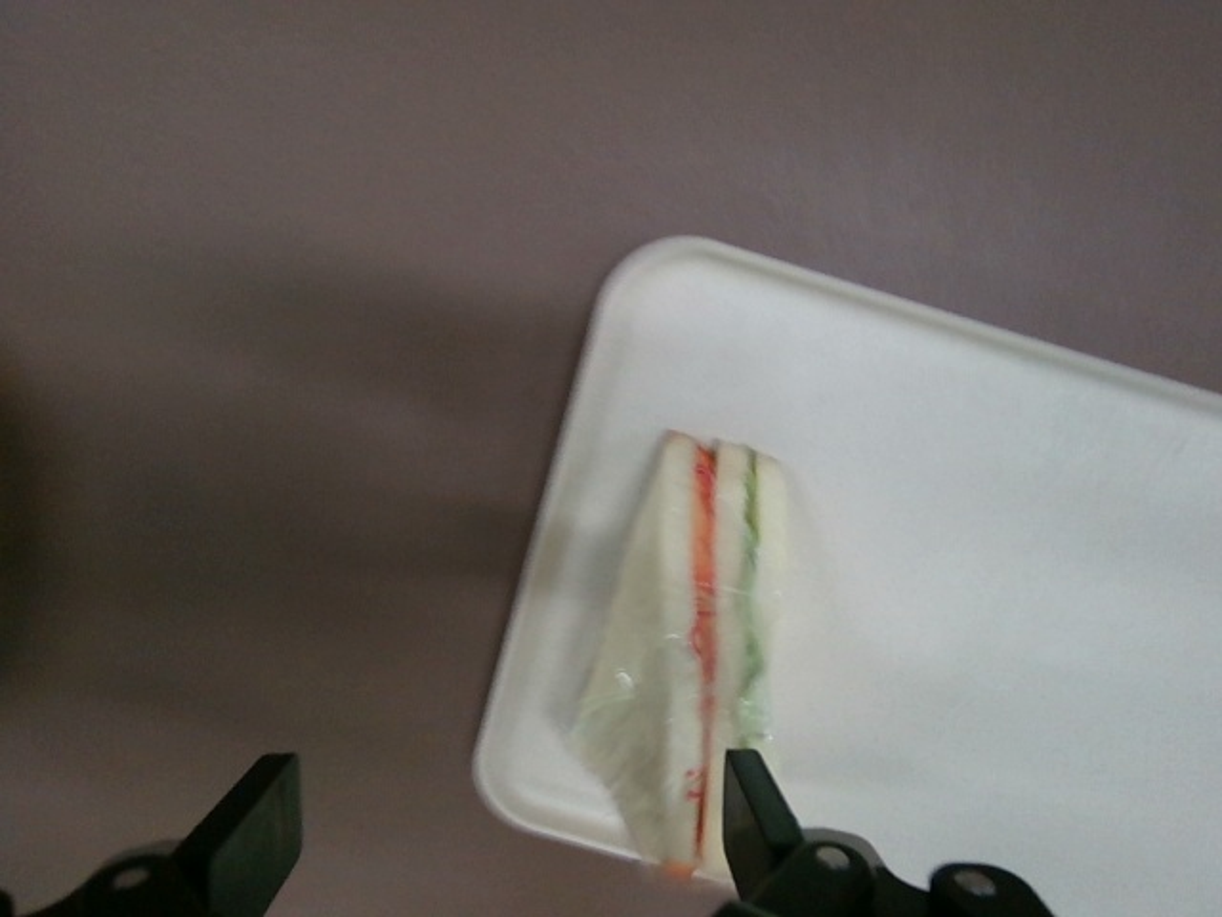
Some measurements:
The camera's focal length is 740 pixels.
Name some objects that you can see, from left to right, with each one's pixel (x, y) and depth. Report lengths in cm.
- wrapped sandwich: [678, 679]; 27.1 cm
- white plastic tray: [999, 640]; 31.0 cm

